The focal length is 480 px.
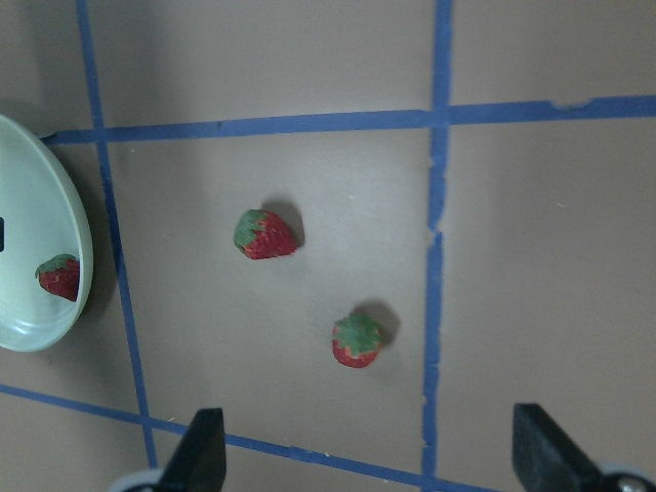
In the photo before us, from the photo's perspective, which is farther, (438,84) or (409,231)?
(409,231)

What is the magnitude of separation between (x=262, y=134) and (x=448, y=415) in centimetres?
20.9

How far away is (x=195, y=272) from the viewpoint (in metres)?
0.339

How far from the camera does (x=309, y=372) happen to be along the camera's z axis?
1.074 ft

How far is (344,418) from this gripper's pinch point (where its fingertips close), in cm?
17.7

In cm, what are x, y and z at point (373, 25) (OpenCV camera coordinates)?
(2.3, -11.8, 25.3)

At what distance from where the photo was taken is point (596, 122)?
0.229m

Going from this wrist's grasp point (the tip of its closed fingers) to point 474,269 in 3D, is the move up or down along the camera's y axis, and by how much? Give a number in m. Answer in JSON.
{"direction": "up", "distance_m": 0.046}

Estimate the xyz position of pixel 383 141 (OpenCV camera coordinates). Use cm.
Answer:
(3.1, -5.9, 26.7)

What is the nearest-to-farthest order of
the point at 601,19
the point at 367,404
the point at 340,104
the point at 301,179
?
the point at 601,19, the point at 340,104, the point at 301,179, the point at 367,404

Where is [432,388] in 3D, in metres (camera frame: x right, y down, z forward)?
(0.064, 0.088, 0.297)

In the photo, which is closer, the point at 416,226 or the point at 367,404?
the point at 416,226

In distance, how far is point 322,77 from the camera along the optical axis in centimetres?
27.0

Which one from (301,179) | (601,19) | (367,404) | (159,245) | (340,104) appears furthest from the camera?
(159,245)

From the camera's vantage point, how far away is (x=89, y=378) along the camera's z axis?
16.20 inches

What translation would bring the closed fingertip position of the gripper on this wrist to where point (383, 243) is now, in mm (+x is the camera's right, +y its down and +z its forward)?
(20, -60, 123)

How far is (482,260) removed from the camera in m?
0.266

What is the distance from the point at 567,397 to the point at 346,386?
133mm

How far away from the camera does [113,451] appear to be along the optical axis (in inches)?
16.80

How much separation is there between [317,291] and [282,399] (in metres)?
0.091

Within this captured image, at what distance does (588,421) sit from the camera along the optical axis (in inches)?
10.57

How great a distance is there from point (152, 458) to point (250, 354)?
0.159 metres

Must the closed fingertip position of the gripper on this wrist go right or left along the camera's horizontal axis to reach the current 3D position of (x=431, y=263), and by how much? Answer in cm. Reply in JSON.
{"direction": "right", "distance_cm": 4.7}

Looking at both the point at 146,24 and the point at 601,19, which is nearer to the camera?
the point at 601,19

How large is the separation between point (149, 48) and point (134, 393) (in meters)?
0.269

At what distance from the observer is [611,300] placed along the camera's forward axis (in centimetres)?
24.8

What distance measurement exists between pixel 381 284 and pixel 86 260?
0.212 m
